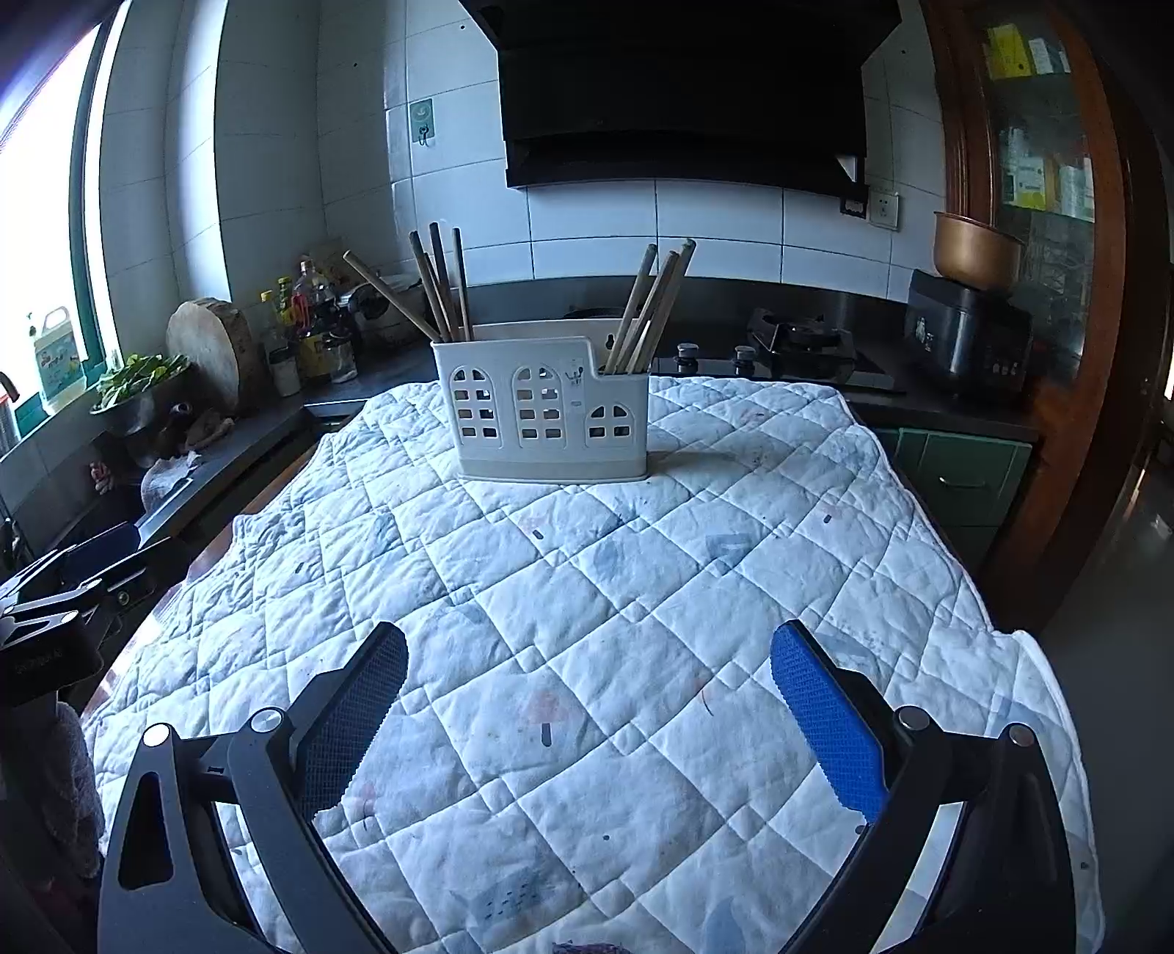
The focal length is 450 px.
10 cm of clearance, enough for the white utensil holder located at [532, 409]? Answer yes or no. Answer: No
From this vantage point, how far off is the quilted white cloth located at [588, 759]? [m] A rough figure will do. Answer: Roughly 0.21 m
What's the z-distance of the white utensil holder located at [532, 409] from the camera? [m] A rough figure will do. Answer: Roughly 0.39 m
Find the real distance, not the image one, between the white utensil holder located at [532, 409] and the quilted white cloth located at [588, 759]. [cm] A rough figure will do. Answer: Roughly 29 cm
